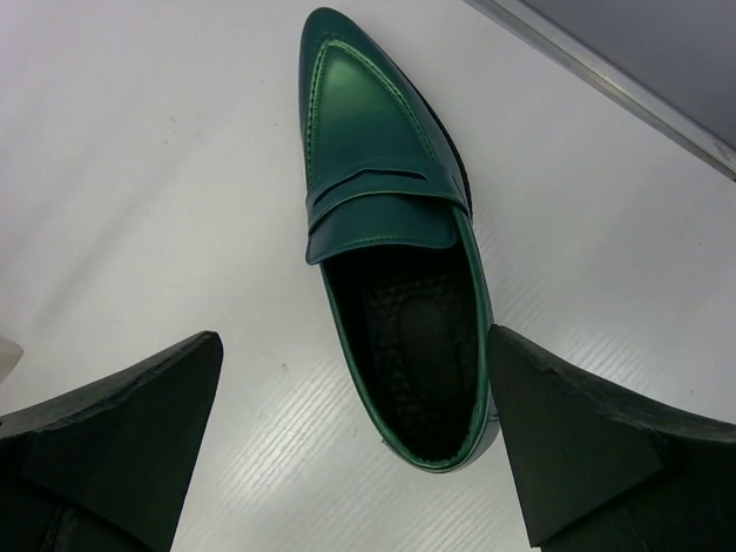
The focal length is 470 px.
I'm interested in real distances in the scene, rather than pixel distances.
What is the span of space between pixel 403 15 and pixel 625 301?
0.833 ft

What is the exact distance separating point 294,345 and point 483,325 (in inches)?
5.94

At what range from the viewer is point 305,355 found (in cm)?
32.3

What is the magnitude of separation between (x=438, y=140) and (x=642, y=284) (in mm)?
159

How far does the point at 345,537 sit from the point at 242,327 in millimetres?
159

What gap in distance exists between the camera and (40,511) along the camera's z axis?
0.224ft

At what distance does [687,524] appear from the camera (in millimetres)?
59

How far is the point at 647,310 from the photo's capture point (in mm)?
289

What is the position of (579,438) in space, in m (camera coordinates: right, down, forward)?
(0.039, 0.030, 0.085)

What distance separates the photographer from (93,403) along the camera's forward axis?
8.7 cm

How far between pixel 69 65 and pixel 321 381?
33.6cm

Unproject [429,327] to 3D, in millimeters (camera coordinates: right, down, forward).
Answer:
(36, 30, 272)

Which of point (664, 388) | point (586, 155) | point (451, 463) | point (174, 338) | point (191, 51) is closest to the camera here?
point (451, 463)

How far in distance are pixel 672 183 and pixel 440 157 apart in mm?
154

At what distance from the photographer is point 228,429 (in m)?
0.326

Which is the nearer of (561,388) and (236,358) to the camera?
(561,388)

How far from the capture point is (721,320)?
282mm

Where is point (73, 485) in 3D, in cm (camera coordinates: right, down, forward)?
(-4.9, 3.5, 7.5)

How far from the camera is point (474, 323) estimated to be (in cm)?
26.9

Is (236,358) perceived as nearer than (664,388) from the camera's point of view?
No

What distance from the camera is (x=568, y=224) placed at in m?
0.304

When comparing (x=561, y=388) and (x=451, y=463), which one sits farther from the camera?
(x=451, y=463)

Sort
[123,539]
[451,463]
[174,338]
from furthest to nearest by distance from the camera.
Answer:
[174,338]
[451,463]
[123,539]
